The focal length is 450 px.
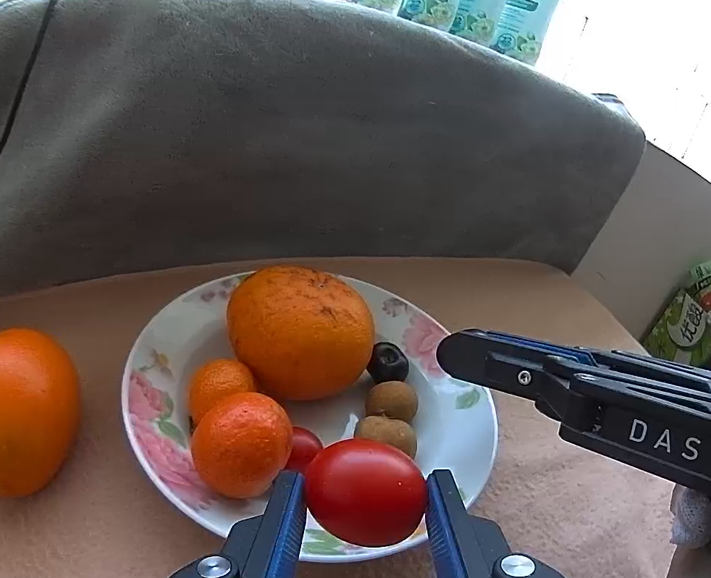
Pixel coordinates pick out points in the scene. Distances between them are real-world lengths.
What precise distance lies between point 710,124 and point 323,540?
7.041 ft

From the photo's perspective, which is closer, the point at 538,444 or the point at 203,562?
the point at 203,562

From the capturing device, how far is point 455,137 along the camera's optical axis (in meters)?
0.297

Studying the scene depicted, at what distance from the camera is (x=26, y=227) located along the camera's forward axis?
0.627 feet

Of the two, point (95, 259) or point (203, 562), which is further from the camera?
point (95, 259)

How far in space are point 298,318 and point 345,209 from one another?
0.427ft

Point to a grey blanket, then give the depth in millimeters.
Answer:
(229, 140), 230 millimeters

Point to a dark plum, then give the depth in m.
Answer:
(388, 363), 0.230 m

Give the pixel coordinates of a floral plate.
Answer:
(460,459)

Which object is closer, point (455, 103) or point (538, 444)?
point (538, 444)

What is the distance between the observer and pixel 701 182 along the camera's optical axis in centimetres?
47.7

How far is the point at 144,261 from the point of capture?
0.255 metres

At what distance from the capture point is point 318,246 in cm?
31.7

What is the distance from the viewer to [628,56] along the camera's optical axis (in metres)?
1.197

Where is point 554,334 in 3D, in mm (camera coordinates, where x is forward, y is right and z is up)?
(338, 163, -33)

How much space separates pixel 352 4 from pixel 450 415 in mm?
244

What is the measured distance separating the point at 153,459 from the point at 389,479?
0.099 m

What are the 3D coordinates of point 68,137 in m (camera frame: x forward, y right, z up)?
(0.184, -0.144, 0.084)

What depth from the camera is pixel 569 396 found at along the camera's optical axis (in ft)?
0.368

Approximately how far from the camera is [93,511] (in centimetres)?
14.7

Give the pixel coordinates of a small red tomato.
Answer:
(303, 448)
